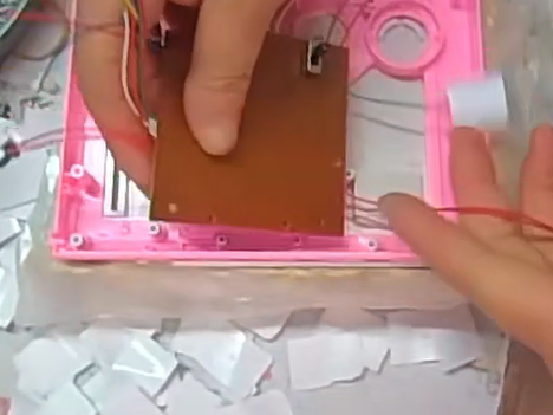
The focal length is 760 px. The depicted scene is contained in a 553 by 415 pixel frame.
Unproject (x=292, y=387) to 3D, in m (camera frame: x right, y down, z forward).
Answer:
(0.007, 0.072, 0.311)

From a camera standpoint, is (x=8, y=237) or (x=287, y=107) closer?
(x=287, y=107)

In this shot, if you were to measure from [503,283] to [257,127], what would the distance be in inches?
4.05

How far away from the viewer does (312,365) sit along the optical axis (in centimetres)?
31.2

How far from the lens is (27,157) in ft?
1.088

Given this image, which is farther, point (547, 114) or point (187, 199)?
point (547, 114)

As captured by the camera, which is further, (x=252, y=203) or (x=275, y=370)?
(x=275, y=370)

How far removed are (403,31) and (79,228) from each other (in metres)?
0.153

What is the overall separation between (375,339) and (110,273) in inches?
4.29

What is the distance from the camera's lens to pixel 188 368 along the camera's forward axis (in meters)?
0.311

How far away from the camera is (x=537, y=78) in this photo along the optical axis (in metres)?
0.303

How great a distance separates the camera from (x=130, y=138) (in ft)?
0.826

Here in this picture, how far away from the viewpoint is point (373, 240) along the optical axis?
283mm

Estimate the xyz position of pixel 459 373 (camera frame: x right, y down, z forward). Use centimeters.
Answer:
(7.4, 6.6, 31.1)

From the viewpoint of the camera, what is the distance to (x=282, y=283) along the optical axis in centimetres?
28.6

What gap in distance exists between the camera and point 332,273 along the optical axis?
28.2cm

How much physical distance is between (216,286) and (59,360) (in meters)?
0.073

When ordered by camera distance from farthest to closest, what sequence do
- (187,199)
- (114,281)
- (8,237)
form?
(8,237) > (114,281) > (187,199)

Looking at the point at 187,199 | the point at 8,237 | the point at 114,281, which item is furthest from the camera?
the point at 8,237

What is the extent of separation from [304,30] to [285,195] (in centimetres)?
7.7

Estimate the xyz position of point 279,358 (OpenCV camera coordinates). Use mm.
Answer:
(1, 61, 312)

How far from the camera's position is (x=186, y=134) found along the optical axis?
26.2 cm
